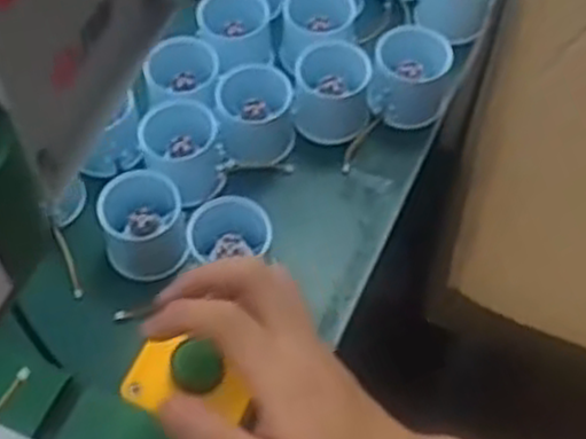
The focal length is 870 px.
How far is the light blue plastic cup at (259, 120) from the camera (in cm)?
60.6
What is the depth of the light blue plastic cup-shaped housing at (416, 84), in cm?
61.4
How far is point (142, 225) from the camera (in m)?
0.539
